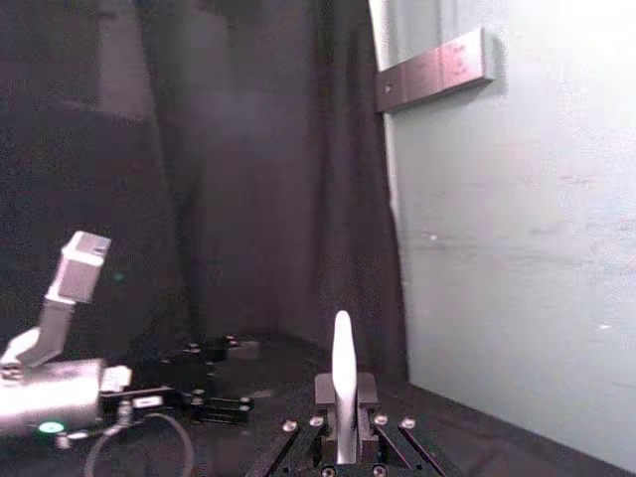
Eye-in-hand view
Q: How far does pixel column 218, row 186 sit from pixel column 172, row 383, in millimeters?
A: 520 millimetres
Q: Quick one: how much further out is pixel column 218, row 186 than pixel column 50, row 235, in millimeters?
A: 128 millimetres
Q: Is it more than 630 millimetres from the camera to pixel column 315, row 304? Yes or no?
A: Yes
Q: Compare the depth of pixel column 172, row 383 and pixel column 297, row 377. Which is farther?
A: Pixel column 297, row 377
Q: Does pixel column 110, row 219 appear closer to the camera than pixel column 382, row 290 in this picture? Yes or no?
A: Yes
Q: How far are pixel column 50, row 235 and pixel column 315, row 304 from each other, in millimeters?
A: 547 millimetres
